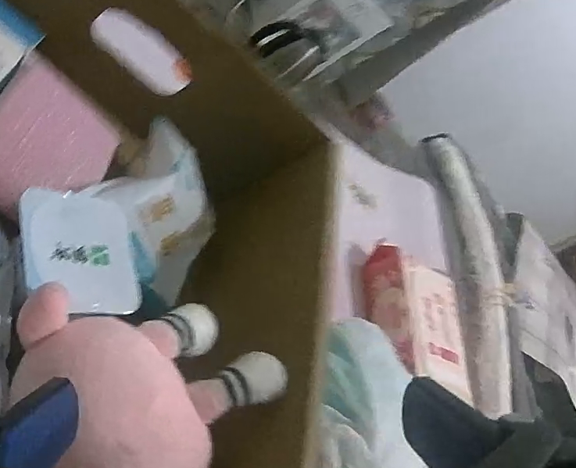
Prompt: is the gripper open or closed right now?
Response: it looks open, with dark finger tips set well apart at the lower left and lower right edges.

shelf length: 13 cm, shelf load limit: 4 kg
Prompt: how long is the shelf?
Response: the shelf is 13 cm long.

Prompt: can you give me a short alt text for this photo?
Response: a blurry close-up of a cardboard box holding a pink plush toy and other items, with more things lying outside it.

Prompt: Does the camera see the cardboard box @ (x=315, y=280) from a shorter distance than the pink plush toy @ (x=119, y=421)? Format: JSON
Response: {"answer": false}

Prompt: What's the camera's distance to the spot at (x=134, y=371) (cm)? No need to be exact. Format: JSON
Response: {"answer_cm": 23}

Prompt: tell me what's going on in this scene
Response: the camera is looking down into an open cardboard box with a pink plush toy and some pale packages inside. outside the box on the right there's a red and whitish package and a pale greenish item on a light surface. the whole picture is fairly blurry.

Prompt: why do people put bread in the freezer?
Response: freezing slows down mold and staling, so the bread keeps for longer.

